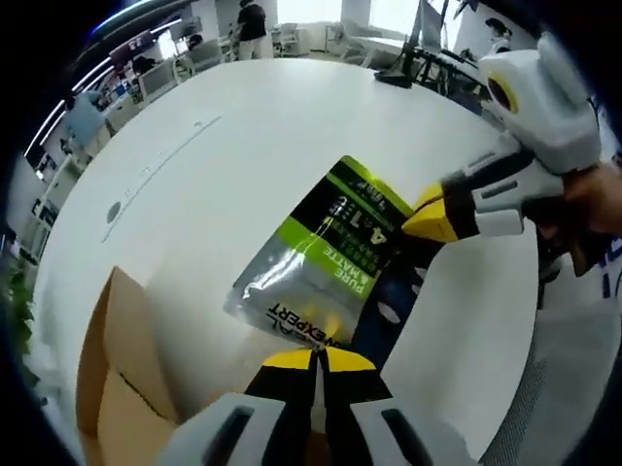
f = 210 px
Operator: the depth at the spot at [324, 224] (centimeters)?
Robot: 14.1
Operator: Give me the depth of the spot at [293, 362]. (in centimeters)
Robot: 8.6
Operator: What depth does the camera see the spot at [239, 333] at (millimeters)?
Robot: 141
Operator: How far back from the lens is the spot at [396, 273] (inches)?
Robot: 6.0
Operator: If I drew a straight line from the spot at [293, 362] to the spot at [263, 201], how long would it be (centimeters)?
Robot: 15.1
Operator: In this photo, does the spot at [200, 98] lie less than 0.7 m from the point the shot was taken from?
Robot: Yes.
